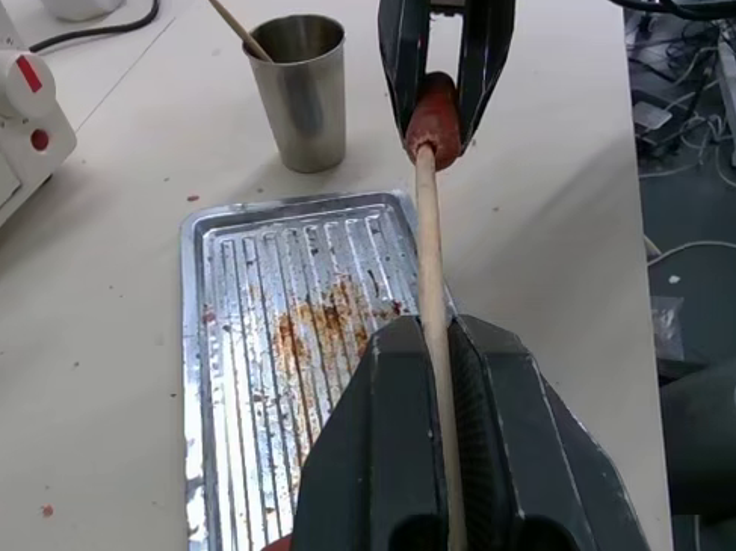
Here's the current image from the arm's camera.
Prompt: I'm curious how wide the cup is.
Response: 50 mm or so.

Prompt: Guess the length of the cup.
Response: Around 96 mm, longest side.

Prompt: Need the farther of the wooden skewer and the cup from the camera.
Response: I think the cup.

